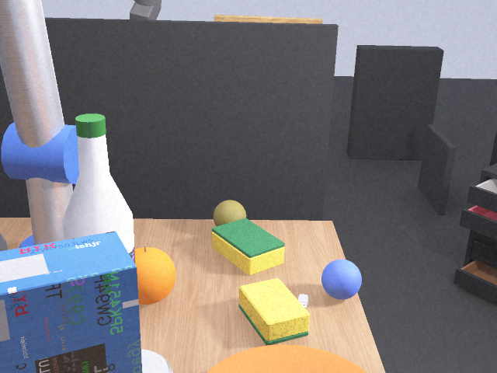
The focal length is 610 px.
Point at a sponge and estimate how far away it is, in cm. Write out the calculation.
Position in the image: (248, 245)
Opposite edges: (217, 226), (276, 265)
Span in the image = √((276 - 217)² + (265 - 226)²) = 71 px
Physical span ≈ 11.7 cm
Depth = focal length · physical span / span in the image = 610 · 11.7 / 71 = 100.5 cm
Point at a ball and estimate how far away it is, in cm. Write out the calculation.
Position in the image: (228, 212)
Opposite edges: (213, 215), (243, 207)
Span in the image = √((243 - 213)² + (215 - 207)²) = 31 px
Physical span ≈ 5.1 cm
Depth = focal length · physical span / span in the image = 610 · 5.1 / 31 = 100.4 cm
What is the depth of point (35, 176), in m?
0.854
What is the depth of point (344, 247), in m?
2.454
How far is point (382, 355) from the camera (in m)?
1.844
